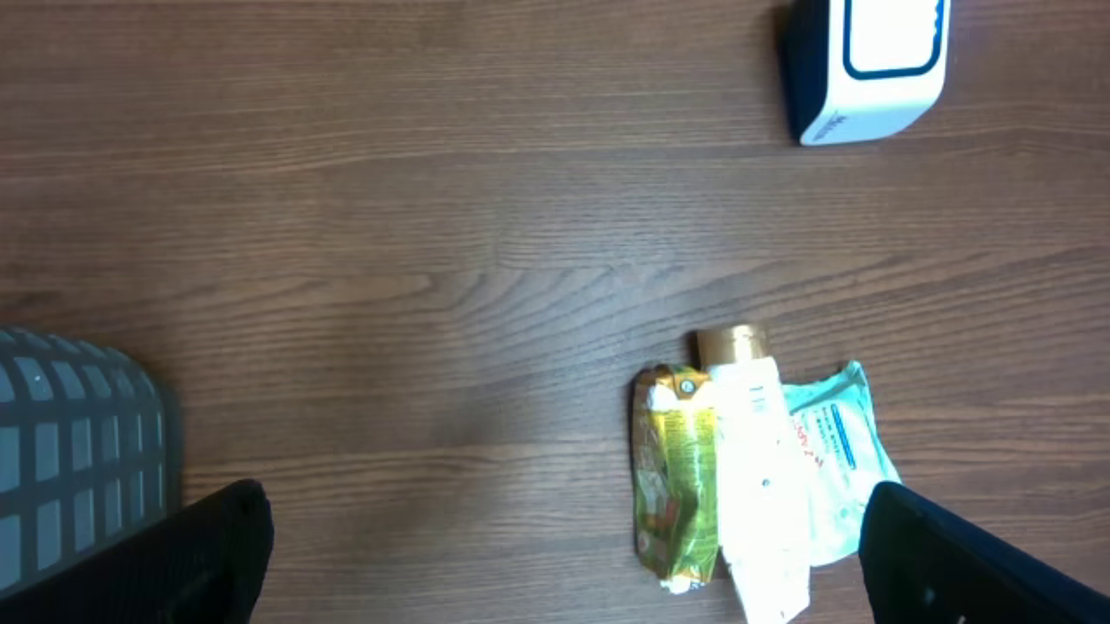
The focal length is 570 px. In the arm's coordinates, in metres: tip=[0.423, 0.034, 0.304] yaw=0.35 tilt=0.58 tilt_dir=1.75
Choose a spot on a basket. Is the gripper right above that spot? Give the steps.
Basket: pixel (78, 458)
Where the gripper would land: (506, 409)
Offset right in the image ≈ -0.201 m
Offset up in the image ≈ -0.018 m
Image right, in the arm's axes = (cos(yaw), sin(yaw)) = (cos(0.35), sin(0.35)) = (0.939, 0.343)
Image up, in the arm's axes = (-sin(yaw), cos(yaw)) = (-0.343, 0.939)
Move = offset right · image right + offset up · image up = -0.201 · (0.939, 0.343) + (-0.018) · (-0.343, 0.939) = (-0.183, -0.086) m
Goal = tip + move = (0.423, 0.034) + (-0.183, -0.086) = (0.240, -0.052) m
Length of the move = √((-0.183)² + (-0.086)²) = 0.202 m
Lined up (within 0.02 m)? 0.202 ≥ 0.02, so no
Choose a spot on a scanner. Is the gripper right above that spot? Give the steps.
Scanner: pixel (876, 61)
Where the gripper would land: (506, 409)
Offset right in the image ≈ 0.245 m
Offset up in the image ≈ 0.240 m
Image right, in the arm's axes = (cos(yaw), sin(yaw)) = (cos(0.35), sin(0.35)) = (0.939, 0.343)
Image up, in the arm's axes = (-sin(yaw), cos(yaw)) = (-0.343, 0.939)
Move = offset right · image right + offset up · image up = 0.245 · (0.939, 0.343) + 0.240 · (-0.343, 0.939) = (0.148, 0.309) m
Goal = tip + move = (0.423, 0.034) + (0.148, 0.309) = (0.571, 0.343) m
Length of the move = √(0.148² + 0.309²) = 0.343 m
Lined up (within 0.02 m)? 0.343 ≥ 0.02, so no
